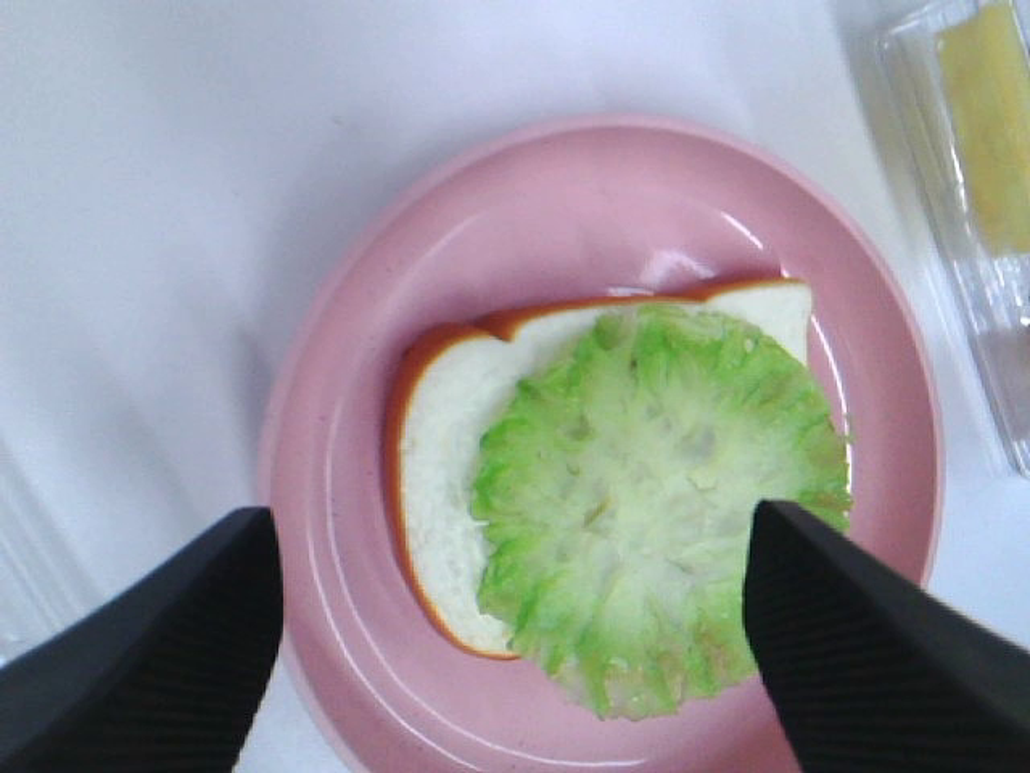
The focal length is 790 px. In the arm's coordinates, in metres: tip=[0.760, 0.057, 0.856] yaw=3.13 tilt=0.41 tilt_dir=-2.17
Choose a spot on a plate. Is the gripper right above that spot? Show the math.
Plate: at (585, 208)
Where the gripper would land: (420, 458)
Error right in the picture ≈ 0.051 m
Error up in the picture ≈ 0.073 m
Picture right, in the arm's axes = (cos(yaw), sin(yaw)) = (cos(3.13), sin(3.13)) = (-1.000, 0.012)
Picture up, in the arm's axes = (-sin(yaw), cos(yaw)) = (-0.012, -1.000)
Move = error right × picture right + error up × picture up = 0.051 × (-1.000, 0.012) + 0.073 × (-0.012, -1.000) = (-0.052, -0.072) m
Target = tip + move = (0.760, 0.057) + (-0.052, -0.072) = (0.708, -0.015) m
Length of the move = √((-0.052)² + (-0.072)²) = 0.089 m
Lined up (within 0.02 m)? 0.089 ≥ 0.02, so no
